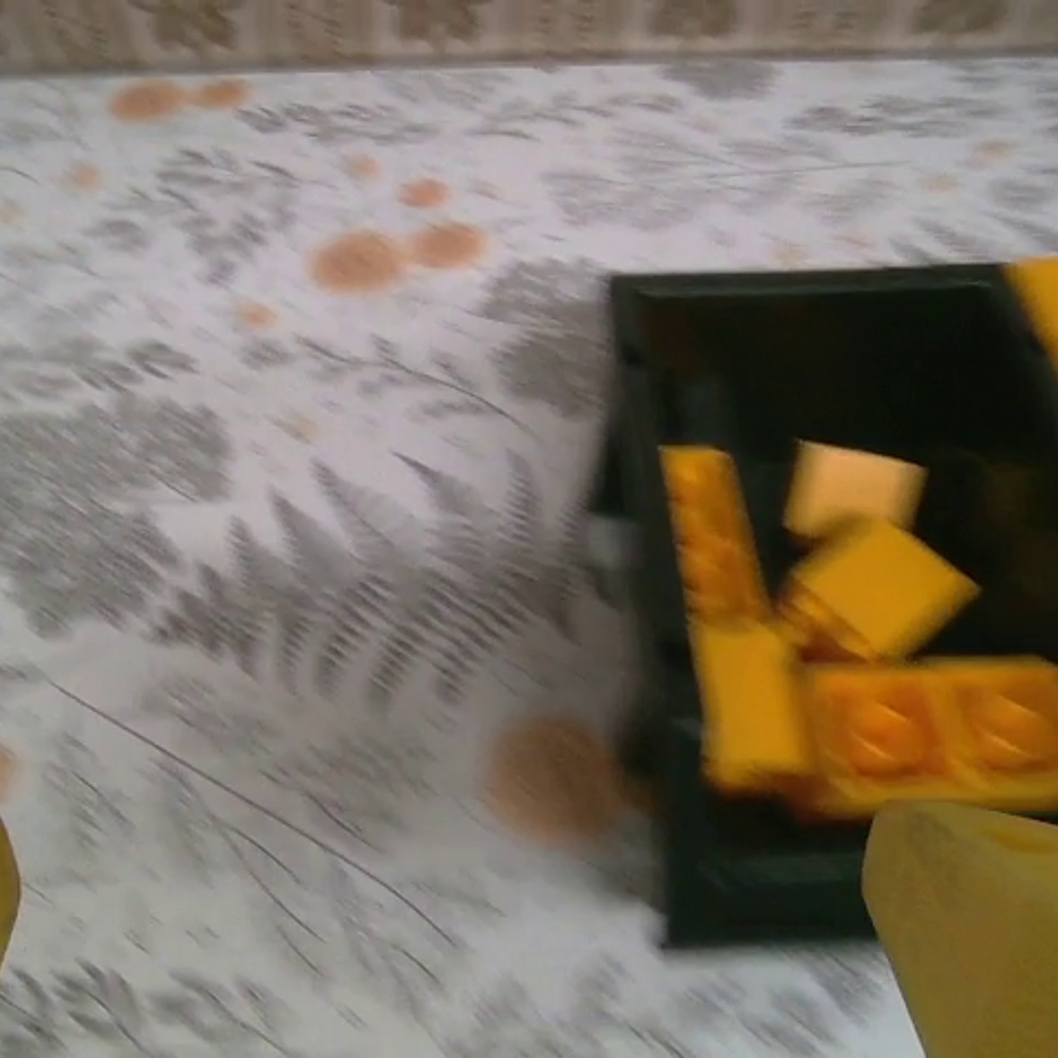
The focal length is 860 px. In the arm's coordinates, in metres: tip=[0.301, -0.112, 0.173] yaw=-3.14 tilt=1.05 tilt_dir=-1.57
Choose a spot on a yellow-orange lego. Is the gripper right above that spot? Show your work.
Yellow-orange lego: at (719, 571)
Spot straight below the gripper: (440, 999)
Gap right in the image ≈ 0.086 m
Gap up in the image ≈ 0.111 m
Image right, in the arm's axes = (cos(yaw), sin(yaw)) = (cos(-3.14), sin(-3.14)) = (-1.000, -0.002)
Image up, in the arm's axes = (-sin(yaw), cos(yaw)) = (0.002, -1.000)
Move = gap right · image right + gap up · image up = 0.086 · (-1.000, -0.002) + 0.111 · (0.002, -1.000) = (-0.086, -0.111) m
Goal = tip + move = (0.301, -0.112) + (-0.086, -0.111) = (0.215, -0.223) m
Distance to move = √((-0.086)² + (-0.111)²) = 0.140 m
Lined up (within 0.02 m)? 0.140 ≥ 0.02, so no
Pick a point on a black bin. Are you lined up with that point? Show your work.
Black bin: at (915, 364)
Spot straight below the gripper: (440, 999)
Gap right in the image ≈ 0.156 m
Gap up in the image ≈ 0.174 m
Image right, in the arm's axes = (cos(yaw), sin(yaw)) = (cos(-3.14), sin(-3.14)) = (-1.000, -0.002)
Image up, in the arm's axes = (-sin(yaw), cos(yaw)) = (0.002, -1.000)
Move = gap right · image right + gap up · image up = 0.156 · (-1.000, -0.002) + 0.174 · (0.002, -1.000) = (-0.156, -0.174) m
Goal = tip + move = (0.301, -0.112) + (-0.156, -0.174) = (0.145, -0.286) m
Distance to move = √((-0.156)² + (-0.174)²) = 0.234 m
Lined up (within 0.02 m)? 0.234 ≥ 0.02, so no
